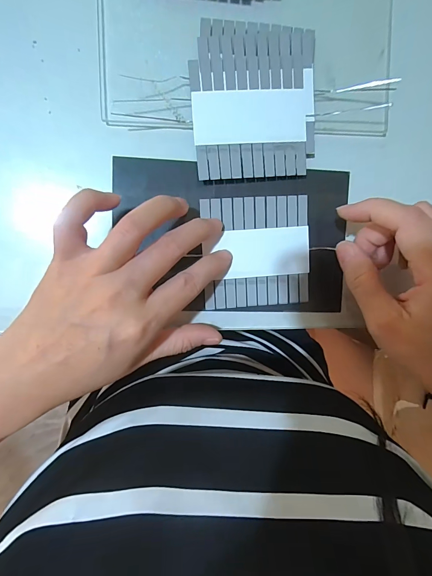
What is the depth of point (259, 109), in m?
0.22
